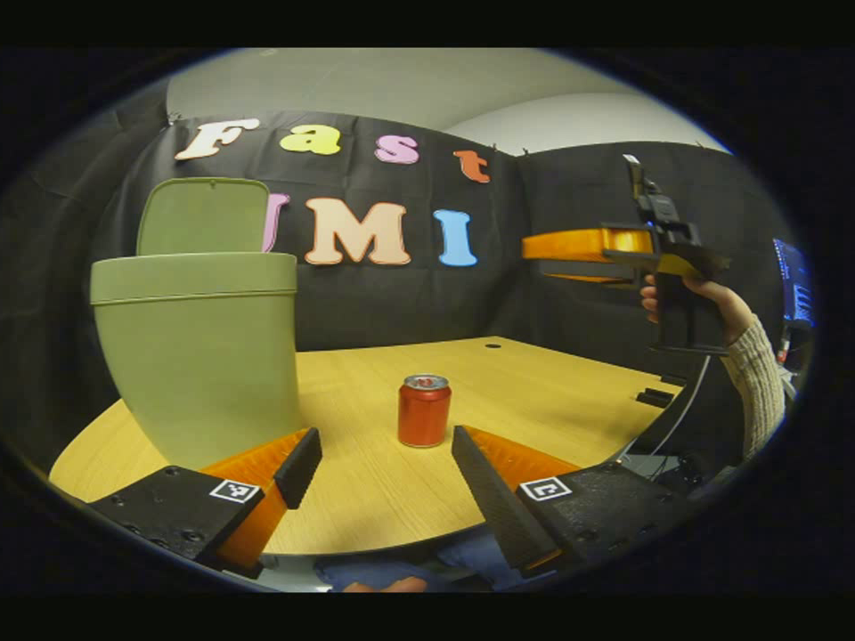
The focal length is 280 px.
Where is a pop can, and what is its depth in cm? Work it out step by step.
Position in the image: (424, 410)
Endpoints: (398, 409), (448, 412)
Size in the image = √((448 - 398)² + (412 - 409)²) = 50 px
Actual size ≈ 6.0 cm
Depth = focal length · actual size / size in the image = 280 · 6.0 / 50 = 33.6 cm
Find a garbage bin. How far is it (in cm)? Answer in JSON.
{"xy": [196, 356], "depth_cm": 19.4}
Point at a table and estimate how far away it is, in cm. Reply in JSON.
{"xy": [547, 392], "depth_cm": 49.5}
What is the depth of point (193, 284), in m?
0.180
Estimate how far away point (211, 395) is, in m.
0.207
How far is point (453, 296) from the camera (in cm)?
98.7
